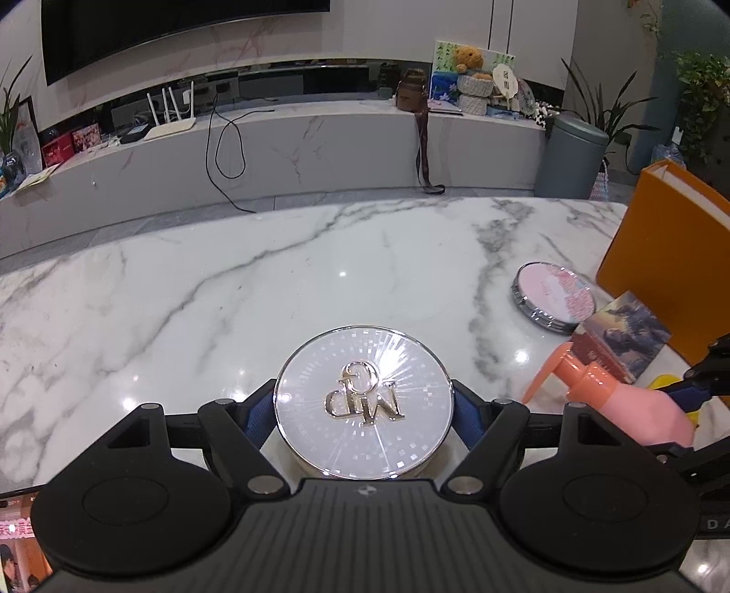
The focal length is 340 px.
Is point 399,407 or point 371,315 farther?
point 371,315

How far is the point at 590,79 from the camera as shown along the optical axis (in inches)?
46.95

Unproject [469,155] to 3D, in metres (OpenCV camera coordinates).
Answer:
(0.411, -0.593, 1.218)

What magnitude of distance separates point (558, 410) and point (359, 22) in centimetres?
142.1

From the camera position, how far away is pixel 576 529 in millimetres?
41

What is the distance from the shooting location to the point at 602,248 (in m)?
0.31

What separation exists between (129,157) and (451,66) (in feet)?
4.32

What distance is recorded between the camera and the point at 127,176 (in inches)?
38.40

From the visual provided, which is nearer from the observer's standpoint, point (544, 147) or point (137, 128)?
point (137, 128)

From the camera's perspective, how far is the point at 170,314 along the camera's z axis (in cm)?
21.8

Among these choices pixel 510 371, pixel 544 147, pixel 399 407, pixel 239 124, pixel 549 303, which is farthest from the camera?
pixel 544 147

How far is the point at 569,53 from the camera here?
1.10 m

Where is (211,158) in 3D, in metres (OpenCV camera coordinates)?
(-0.542, -0.515, 1.030)

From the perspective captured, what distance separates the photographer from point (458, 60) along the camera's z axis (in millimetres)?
1083

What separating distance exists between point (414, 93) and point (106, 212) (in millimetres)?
1276

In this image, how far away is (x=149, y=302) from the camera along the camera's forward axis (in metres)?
0.23

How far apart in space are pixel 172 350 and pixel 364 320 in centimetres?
13.0

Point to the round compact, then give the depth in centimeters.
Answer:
(364, 402), 12.6 centimeters
